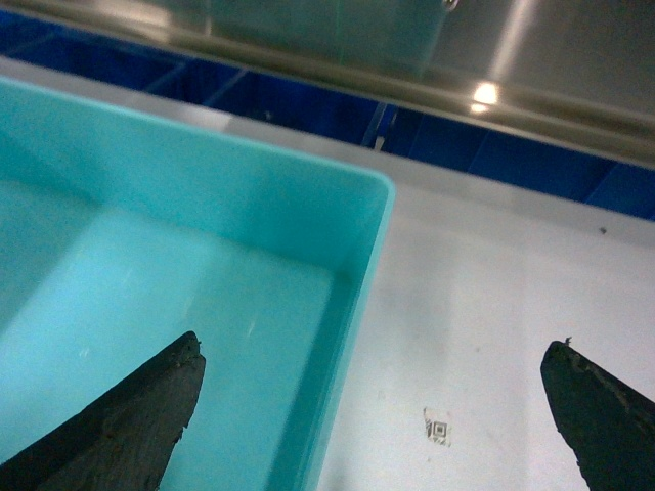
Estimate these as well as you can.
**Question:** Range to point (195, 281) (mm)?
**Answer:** 295 mm

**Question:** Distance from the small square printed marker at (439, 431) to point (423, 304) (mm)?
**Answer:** 86 mm

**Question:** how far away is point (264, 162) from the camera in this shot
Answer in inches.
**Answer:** 10 in

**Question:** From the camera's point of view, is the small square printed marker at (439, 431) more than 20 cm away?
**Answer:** yes

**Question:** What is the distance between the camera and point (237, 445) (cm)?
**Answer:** 23 cm

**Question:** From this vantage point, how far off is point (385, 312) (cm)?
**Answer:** 29 cm

